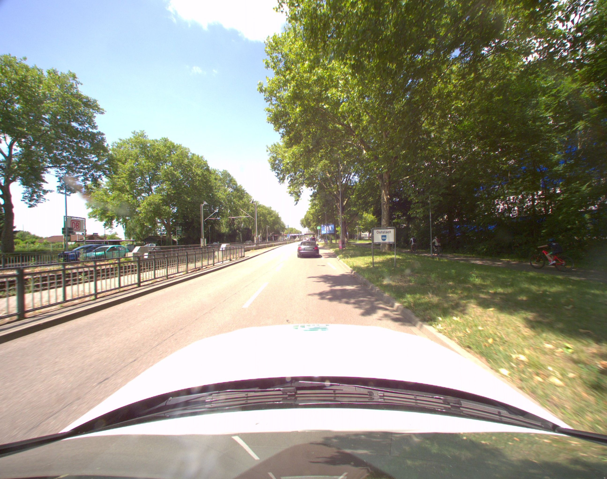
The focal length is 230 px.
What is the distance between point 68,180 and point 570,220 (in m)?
41.7

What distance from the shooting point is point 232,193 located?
65592 millimetres

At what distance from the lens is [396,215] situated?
43.8 m

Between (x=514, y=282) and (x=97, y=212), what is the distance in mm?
54490

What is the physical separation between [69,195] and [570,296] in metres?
38.6

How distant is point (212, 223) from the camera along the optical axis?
57.9 meters

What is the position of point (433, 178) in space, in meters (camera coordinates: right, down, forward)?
(5.51, -2.59, 9.94)

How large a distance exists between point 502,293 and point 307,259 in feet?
44.6

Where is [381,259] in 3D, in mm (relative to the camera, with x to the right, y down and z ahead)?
(4319, 1262, 13382)

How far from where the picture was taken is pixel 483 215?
19.0 metres

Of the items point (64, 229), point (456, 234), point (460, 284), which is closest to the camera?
point (460, 284)

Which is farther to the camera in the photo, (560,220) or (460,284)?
(560,220)

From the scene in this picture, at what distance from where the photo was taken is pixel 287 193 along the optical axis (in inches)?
1277

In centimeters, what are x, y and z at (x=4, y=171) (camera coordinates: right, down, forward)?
(-3004, -650, 2250)

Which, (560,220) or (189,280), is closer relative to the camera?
(189,280)

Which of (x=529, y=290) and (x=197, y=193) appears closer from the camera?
(x=529, y=290)

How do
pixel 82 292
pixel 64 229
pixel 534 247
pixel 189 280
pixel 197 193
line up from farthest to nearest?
1. pixel 197 193
2. pixel 64 229
3. pixel 534 247
4. pixel 189 280
5. pixel 82 292

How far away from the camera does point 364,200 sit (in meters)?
26.7

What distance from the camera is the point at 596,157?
1376cm

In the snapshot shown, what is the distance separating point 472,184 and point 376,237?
1732cm

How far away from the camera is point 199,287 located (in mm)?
7488

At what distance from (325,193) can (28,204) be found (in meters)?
39.8

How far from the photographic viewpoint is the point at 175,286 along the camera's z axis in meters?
7.78
